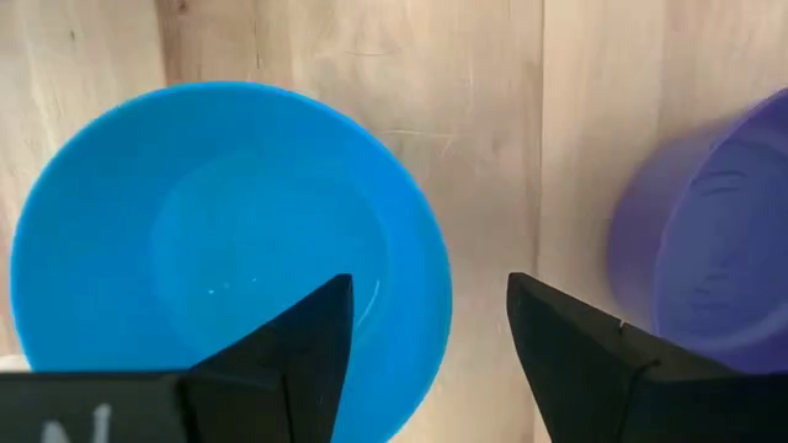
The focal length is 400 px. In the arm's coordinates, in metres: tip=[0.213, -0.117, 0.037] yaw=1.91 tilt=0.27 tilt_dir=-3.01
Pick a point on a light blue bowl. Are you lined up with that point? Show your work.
Light blue bowl: pixel (228, 246)
Spot straight below the gripper: (430, 289)
Error right in the picture ~ -0.071 m
Error up in the picture ~ 0.008 m
Picture right, in the arm's axes = (cos(yaw), sin(yaw)) = (cos(1.91), sin(1.91)) = (-0.333, 0.943)
Picture up, in the arm's axes = (-sin(yaw), cos(yaw)) = (-0.943, -0.333)
Move = error right * picture right + error up * picture up = -0.071 * (-0.333, 0.943) + 0.008 * (-0.943, -0.333) = (0.016, -0.070) m
Goal = tip + move = (0.213, -0.117) + (0.016, -0.070) = (0.229, -0.187) m
Distance to move = sqrt(0.016**2 + (-0.070)**2) = 0.072 m
Lined up (within 0.02 m)? 0.072 >= 0.02, so no
